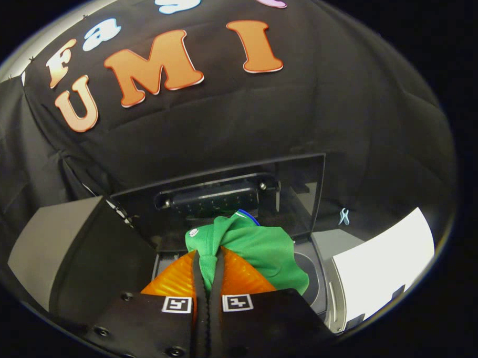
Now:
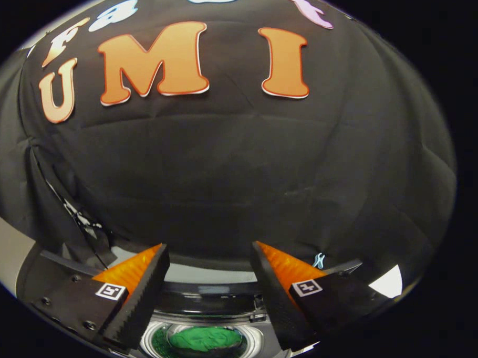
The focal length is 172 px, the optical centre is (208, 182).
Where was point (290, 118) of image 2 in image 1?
[274, 87]
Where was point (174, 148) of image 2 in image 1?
[190, 128]
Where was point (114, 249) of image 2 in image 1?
[154, 238]
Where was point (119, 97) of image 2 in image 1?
[136, 98]
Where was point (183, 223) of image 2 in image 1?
hidden
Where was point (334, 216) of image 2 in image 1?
[343, 166]
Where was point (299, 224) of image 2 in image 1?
[314, 179]
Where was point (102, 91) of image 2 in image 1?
[120, 97]
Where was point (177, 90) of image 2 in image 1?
[180, 84]
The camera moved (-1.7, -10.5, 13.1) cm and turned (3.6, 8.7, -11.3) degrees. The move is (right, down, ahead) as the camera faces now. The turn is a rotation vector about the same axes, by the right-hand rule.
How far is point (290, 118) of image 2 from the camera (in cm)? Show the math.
In image 1: (274, 87)
Lens distortion: too large to triangulate
Estimated depth ~ 47.1 cm
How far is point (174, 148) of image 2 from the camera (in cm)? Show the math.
In image 1: (190, 128)
Lens distortion: too large to triangulate
Estimated depth ~ 56.5 cm
